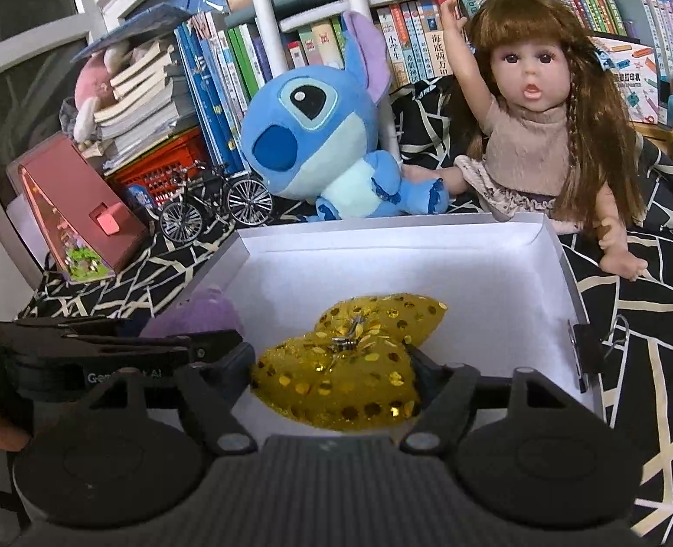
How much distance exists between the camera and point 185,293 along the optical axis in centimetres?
25.9

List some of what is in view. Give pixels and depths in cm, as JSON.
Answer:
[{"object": "gold sequin bow", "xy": [346, 363], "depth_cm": 12.5}, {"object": "black binder clip", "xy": [581, 349], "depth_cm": 12.7}]

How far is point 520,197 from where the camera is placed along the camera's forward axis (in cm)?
25.2

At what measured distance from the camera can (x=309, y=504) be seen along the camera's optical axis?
0.040 meters

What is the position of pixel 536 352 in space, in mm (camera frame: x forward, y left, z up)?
(161, -119, -47)

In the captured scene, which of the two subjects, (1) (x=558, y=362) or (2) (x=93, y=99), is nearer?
(1) (x=558, y=362)

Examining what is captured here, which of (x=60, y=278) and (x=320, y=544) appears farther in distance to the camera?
(x=60, y=278)

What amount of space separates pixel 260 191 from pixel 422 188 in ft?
0.703

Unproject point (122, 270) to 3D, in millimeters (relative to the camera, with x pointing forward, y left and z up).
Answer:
(419, 329, 5)

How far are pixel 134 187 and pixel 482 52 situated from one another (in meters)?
0.535

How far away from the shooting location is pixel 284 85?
24.3 centimetres

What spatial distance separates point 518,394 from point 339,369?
7.1cm

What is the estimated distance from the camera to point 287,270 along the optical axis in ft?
0.958

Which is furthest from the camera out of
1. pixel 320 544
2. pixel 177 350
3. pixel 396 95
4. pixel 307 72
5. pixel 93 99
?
pixel 93 99

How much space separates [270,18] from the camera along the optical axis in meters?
0.275

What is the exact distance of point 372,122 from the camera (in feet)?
0.852

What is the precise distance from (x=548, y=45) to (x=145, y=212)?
567mm

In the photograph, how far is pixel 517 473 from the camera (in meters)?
0.042
